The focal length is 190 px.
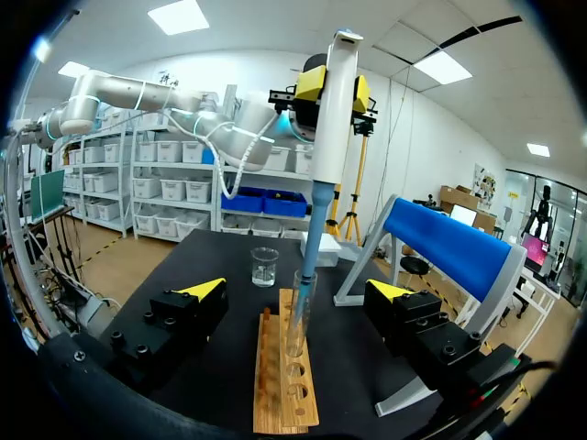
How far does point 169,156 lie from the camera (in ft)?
5.482

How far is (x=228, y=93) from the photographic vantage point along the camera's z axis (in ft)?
5.079

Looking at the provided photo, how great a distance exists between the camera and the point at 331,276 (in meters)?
0.539

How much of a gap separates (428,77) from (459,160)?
1.761 metres

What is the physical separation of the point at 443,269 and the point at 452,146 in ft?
12.106

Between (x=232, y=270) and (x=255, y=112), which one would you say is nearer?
(x=255, y=112)

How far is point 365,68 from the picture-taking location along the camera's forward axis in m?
2.028

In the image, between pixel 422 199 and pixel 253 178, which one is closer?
pixel 253 178

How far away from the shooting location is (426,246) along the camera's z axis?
0.236 metres

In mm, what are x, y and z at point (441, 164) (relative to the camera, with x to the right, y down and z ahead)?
(2450, -853, 2542)

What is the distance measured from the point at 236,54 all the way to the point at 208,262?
2.713 metres

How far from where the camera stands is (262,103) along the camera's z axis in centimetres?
33.0

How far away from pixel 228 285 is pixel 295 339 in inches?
11.58

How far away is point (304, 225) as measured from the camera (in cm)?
237.9

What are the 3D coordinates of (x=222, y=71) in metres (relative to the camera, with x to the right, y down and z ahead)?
(-0.991, -1.899, 1.894)

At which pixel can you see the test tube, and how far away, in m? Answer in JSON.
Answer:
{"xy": [299, 317], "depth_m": 0.176}

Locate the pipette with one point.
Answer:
(336, 118)

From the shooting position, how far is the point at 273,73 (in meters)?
1.991
